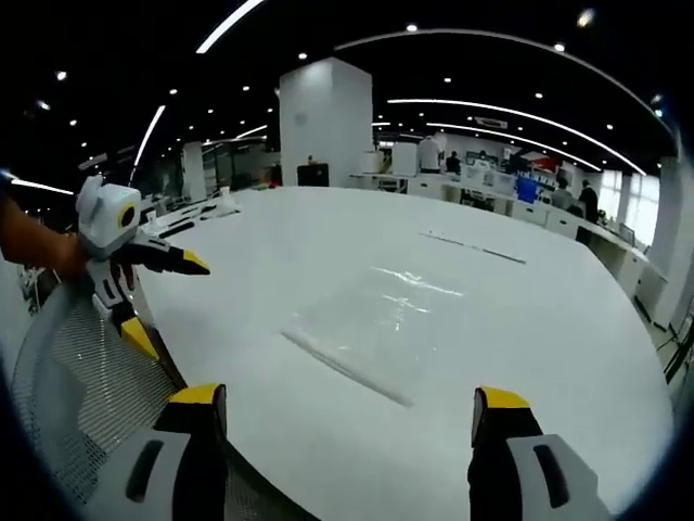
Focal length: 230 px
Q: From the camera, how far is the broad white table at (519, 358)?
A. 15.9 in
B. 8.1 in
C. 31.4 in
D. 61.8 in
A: B
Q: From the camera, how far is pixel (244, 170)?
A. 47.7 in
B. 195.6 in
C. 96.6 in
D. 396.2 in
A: B
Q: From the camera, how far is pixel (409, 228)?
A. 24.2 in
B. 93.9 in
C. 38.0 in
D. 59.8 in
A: A
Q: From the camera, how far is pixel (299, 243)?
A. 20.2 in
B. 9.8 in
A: A
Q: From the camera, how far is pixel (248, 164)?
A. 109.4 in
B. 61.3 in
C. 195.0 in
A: C
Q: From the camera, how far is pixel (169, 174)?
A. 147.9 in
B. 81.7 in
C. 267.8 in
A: A
